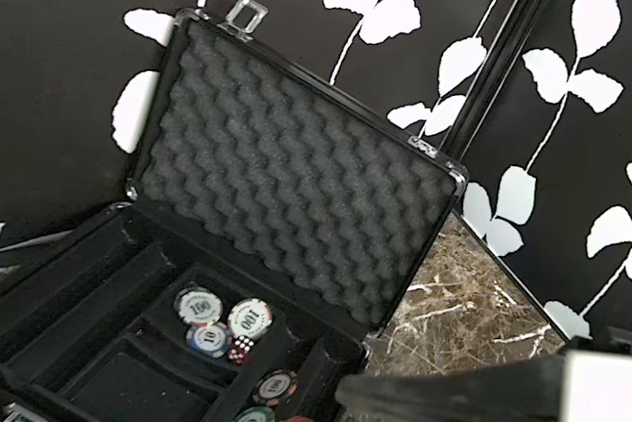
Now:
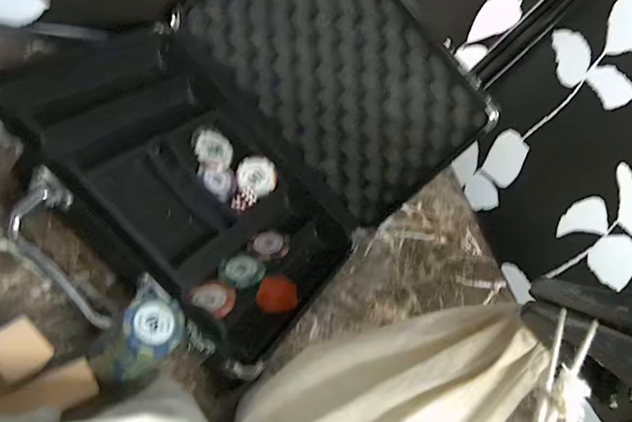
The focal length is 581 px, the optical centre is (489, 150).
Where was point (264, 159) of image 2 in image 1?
[253, 298]
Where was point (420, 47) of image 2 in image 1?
[367, 135]
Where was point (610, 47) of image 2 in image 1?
[582, 51]
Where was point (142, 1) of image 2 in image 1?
[94, 183]
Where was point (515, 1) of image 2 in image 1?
[472, 41]
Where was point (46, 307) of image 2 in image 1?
out of view
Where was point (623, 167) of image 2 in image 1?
out of view
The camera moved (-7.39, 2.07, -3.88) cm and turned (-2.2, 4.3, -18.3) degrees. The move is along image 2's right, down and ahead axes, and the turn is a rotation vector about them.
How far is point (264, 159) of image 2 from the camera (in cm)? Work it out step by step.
Same point in image 1: (253, 298)
Lens distortion: small, but non-square pixels can throw off triangulation
Estimated depth ~ 61.7 cm
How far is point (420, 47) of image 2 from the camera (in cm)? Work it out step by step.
Same point in image 1: (367, 135)
Lens distortion: small
Corrected for the turn = (367, 135) rotated by (2.2, -4.3, 18.3) degrees = (336, 67)
Shift in x = 336 - 420 = -84 px
Pixels from centre = 336 - 489 = -153 px
Depth = (focal length * move right - pixels from centre * move ahead) / shift = (581 * (-7.39) - (-153) * (-3.88)) / (-84) = (-4293.59 - 593.64) / (-84) = -4887.23 / (-84) = 58.2 cm
